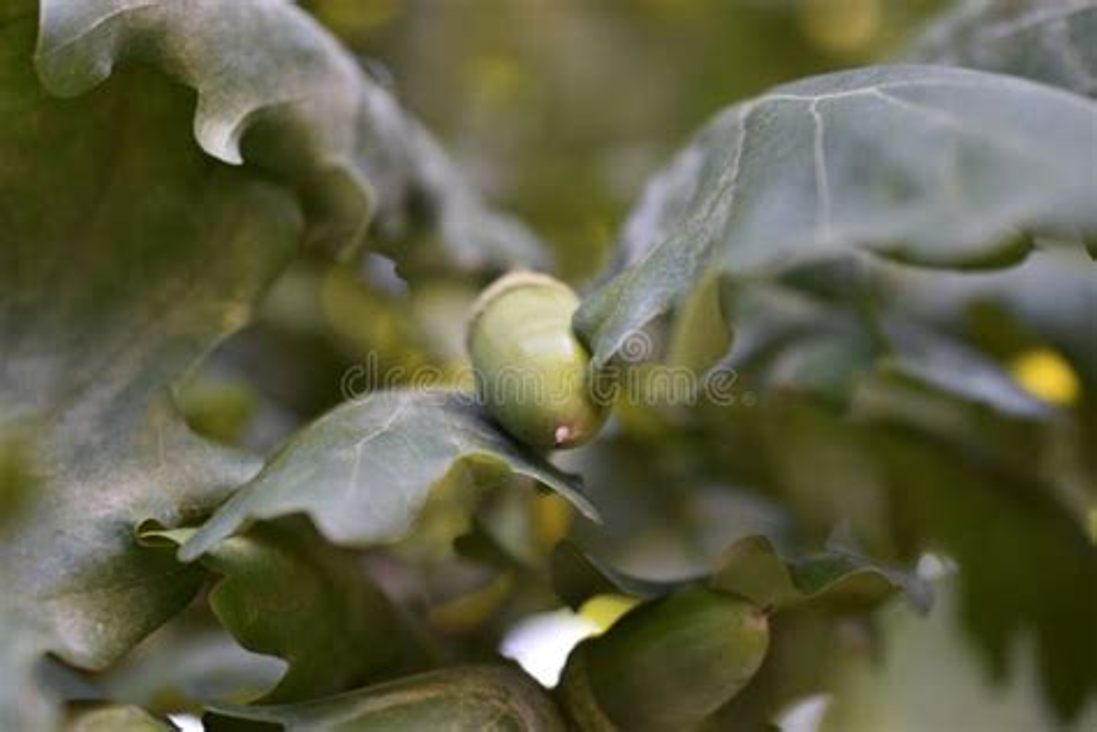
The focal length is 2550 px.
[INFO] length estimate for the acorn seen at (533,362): 2 cm
